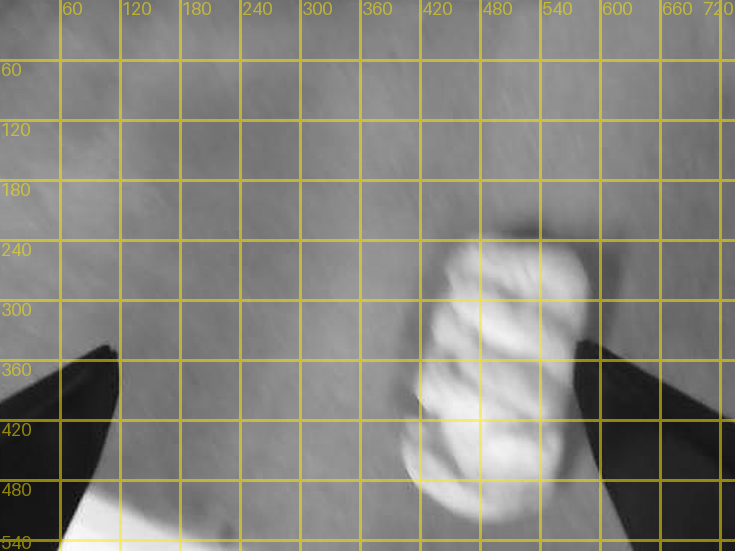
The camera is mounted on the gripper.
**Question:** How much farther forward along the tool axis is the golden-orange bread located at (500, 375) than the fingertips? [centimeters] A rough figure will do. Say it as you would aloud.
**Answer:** eleven centimetres

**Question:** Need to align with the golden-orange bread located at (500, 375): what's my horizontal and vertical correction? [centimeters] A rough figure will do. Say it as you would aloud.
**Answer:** right: six centimetres, then down: eight centimetres

